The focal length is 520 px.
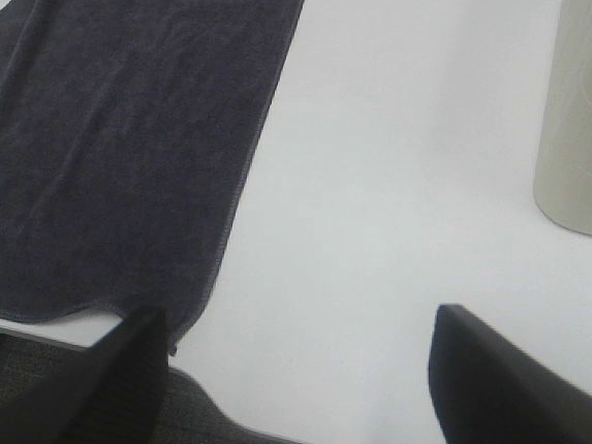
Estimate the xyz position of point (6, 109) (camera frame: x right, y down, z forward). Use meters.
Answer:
(-0.243, -0.094, 0.436)

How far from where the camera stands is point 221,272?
35.9 cm

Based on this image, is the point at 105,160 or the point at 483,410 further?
the point at 105,160

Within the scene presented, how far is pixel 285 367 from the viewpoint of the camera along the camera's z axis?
1.070 feet

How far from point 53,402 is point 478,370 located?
75 millimetres

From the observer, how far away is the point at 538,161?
385 millimetres

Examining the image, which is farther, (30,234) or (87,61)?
(87,61)

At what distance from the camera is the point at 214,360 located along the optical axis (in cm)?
33.0

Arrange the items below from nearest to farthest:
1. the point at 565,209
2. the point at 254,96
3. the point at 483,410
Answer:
the point at 483,410 < the point at 565,209 < the point at 254,96

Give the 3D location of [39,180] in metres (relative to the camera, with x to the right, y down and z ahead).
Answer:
(-0.195, -0.032, 0.397)

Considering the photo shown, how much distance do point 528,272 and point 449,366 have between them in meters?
0.272

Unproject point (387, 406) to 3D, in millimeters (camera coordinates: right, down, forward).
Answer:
(55, 110, 314)

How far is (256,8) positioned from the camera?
1.636 ft

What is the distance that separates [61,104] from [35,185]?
8.3 cm

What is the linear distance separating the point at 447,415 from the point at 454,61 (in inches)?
16.01

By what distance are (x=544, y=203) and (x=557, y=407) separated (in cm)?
32.2

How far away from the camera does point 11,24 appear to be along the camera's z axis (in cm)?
49.2

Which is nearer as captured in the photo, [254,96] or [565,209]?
[565,209]

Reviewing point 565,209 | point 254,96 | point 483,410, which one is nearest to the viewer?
point 483,410

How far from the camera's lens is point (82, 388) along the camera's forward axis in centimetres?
8.4

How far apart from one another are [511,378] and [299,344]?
0.251m

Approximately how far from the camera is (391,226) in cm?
37.6

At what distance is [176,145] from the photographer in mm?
414
